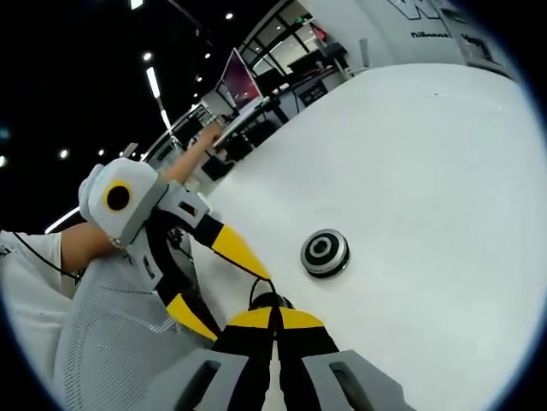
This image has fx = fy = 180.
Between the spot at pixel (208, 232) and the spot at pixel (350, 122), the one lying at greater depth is the spot at pixel (350, 122).
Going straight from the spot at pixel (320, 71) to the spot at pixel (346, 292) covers 2393 millimetres.
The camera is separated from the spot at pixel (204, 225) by 135 millimetres.
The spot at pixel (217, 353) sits 51 millimetres from the camera.
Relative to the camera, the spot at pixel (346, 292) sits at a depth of 131 millimetres.
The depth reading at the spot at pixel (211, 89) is 3680 millimetres.
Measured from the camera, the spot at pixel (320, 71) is 1595 millimetres away.
